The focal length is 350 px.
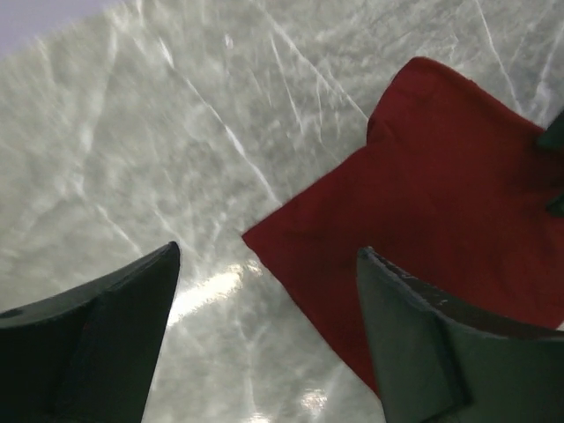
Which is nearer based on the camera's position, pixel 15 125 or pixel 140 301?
pixel 140 301

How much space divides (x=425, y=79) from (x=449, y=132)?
0.051m

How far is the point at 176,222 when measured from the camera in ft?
0.974

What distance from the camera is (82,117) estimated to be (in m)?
0.313

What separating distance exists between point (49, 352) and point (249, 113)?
0.273 meters

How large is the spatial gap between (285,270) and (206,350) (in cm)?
9.3

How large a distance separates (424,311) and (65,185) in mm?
320

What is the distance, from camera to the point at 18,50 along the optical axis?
325mm

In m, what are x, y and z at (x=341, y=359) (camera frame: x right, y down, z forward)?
(0.049, 0.119, 0.279)

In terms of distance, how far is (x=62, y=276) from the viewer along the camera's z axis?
291mm

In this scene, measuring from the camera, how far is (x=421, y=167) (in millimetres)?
281

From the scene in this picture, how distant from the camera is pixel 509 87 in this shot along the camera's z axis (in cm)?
31.3

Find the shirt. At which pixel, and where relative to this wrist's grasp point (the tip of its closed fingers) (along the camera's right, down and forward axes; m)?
[440,202], offset (0.134, -0.027, 0.126)

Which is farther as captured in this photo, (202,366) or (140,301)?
(202,366)

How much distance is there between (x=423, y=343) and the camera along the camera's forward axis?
3.05 inches

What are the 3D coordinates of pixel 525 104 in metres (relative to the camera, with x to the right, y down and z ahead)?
(0.223, -0.100, 0.311)

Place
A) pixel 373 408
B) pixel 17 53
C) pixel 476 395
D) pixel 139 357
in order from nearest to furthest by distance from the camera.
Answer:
pixel 476 395
pixel 139 357
pixel 373 408
pixel 17 53

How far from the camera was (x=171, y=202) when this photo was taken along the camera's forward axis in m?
0.300
